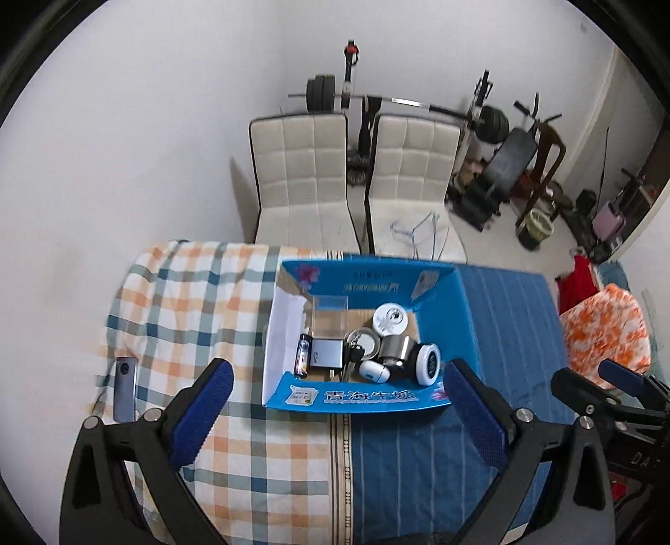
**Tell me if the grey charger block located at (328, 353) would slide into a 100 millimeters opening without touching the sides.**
Yes.

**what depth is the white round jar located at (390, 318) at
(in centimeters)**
47.0

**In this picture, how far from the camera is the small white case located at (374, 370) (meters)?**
0.420

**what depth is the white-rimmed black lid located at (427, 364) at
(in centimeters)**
38.9

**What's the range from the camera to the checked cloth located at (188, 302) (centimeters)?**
49.6

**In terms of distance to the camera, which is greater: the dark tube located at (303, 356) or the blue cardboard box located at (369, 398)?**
dark tube

